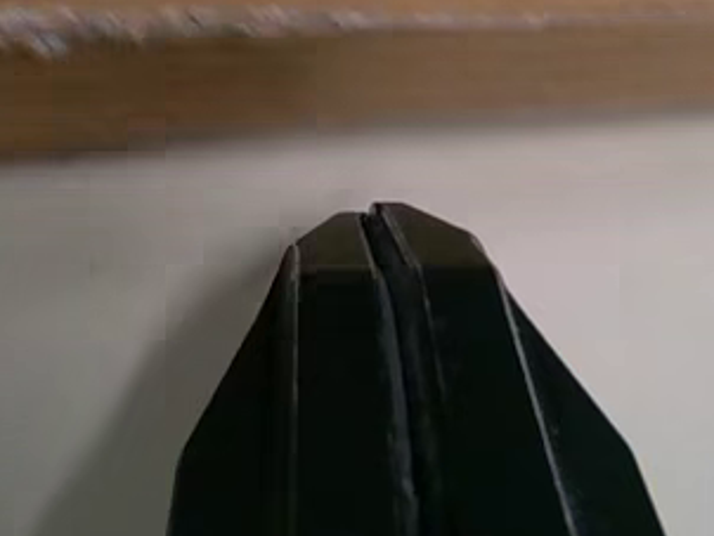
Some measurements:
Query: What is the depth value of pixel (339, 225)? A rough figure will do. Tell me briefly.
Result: From where the picture was taken, pixel (339, 225) is about 3 in away.
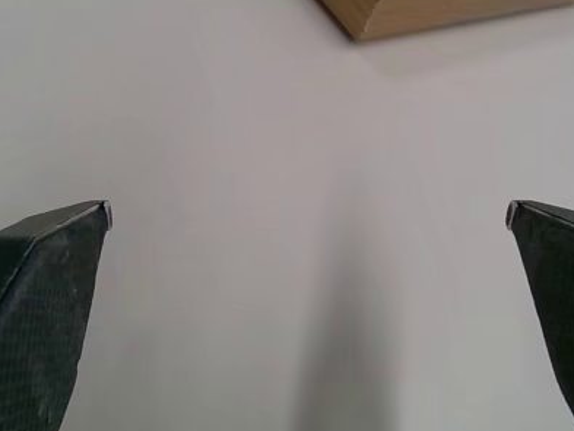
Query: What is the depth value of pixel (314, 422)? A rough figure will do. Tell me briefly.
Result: From where the picture was taken, pixel (314, 422) is about 5 in away.
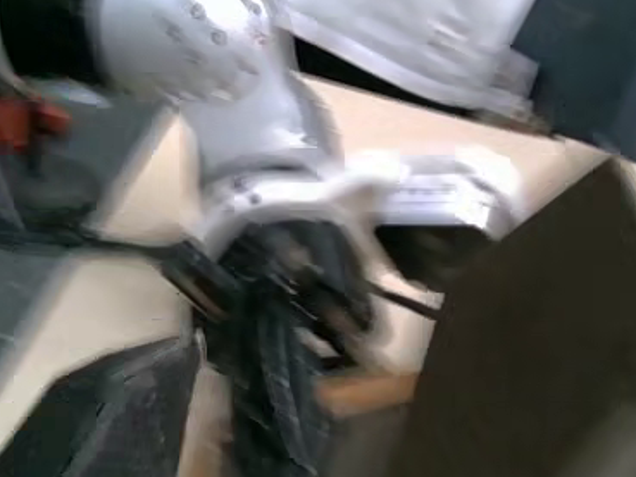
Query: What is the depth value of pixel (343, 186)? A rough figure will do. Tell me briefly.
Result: From where the picture was taken, pixel (343, 186) is about 10 in away.
